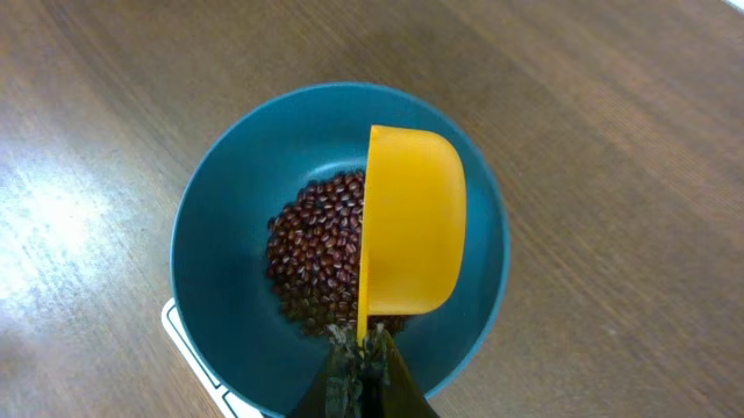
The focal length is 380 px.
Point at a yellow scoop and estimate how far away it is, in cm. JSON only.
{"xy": [414, 186], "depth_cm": 10.6}
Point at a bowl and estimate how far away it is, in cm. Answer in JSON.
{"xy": [298, 141], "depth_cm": 23.5}
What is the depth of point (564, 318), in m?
0.255
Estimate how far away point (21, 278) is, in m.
0.318
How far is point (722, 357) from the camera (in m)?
0.238
